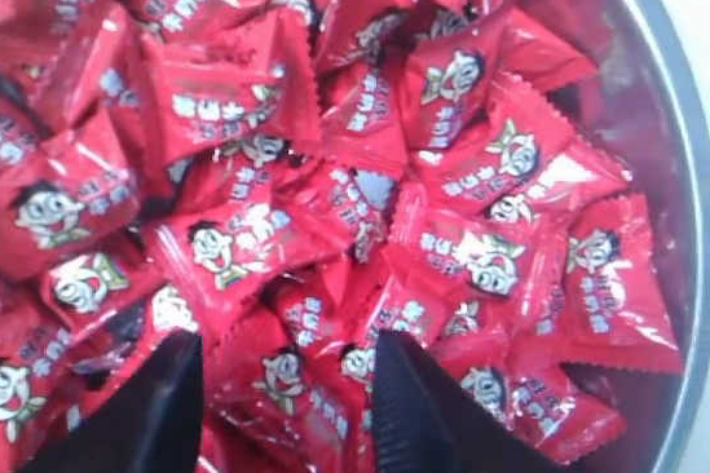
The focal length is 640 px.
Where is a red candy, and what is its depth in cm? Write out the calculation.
Location: (613, 323)
Edge pixels: (588, 209), (624, 367)
Size in the image = √((624 − 588)² + (367 − 209)²) = 162 px
Real size ≈ 4.2 cm
Distance from the camera = focal length × real size ÷ size in the image = 640 × 4.2 ÷ 162 = 16.6 cm
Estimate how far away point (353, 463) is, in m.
0.15
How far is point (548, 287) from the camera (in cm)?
16.6
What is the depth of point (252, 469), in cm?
15.1
